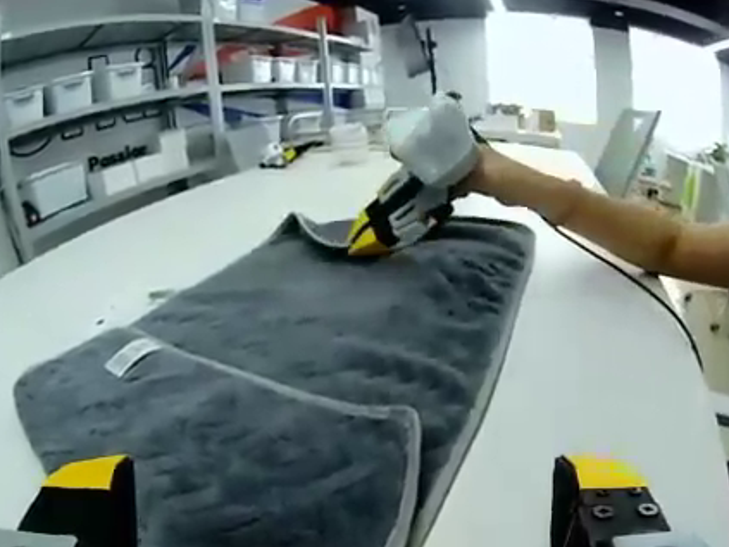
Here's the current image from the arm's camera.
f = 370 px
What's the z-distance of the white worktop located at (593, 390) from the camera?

Depth: 21.1 cm.

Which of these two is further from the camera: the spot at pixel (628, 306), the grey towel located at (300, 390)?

My answer is the spot at pixel (628, 306).

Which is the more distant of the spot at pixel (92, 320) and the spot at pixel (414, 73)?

the spot at pixel (414, 73)

